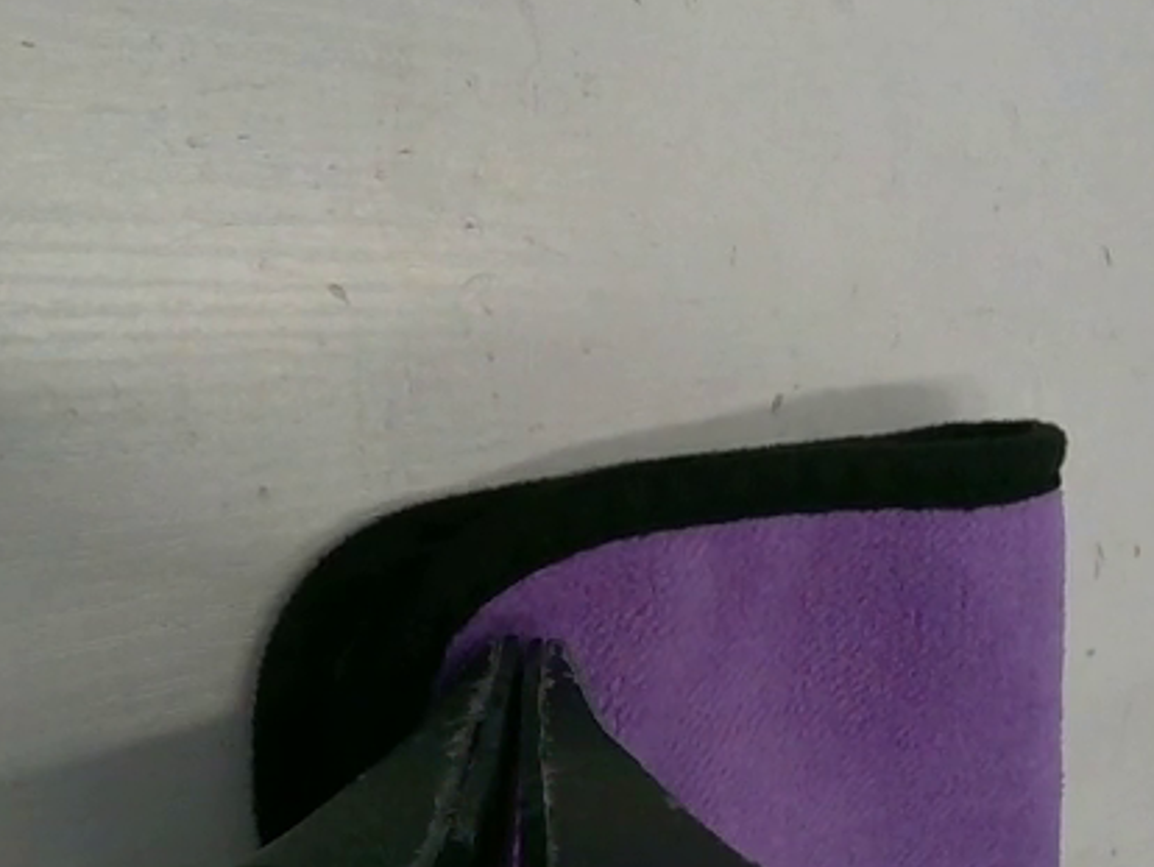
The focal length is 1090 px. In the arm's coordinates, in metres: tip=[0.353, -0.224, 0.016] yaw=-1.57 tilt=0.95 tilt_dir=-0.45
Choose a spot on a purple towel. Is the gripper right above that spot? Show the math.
Purple towel: pixel (837, 678)
Going straight down, the gripper lands at: (502, 648)
Error right in the image ≈ 0.060 m
Error up in the image ≈ -0.010 m
Image right, in the arm's axes = (cos(yaw), sin(yaw)) = (cos(-1.57), sin(-1.57)) = (0.001, -1.000)
Image up, in the arm's axes = (-sin(yaw), cos(yaw)) = (1.000, 0.001)
Move = error right × image right + error up × image up = 0.060 × (0.001, -1.000) + (-0.010) × (1.000, 0.001) = (-0.010, -0.060) m
Goal = tip + move = (0.353, -0.224) + (-0.010, -0.060) = (0.343, -0.284) m
Length of the move = √((-0.010)² + (-0.060)²) = 0.061 m
Lined up (within 0.02 m)? 0.061 ≥ 0.02, so no
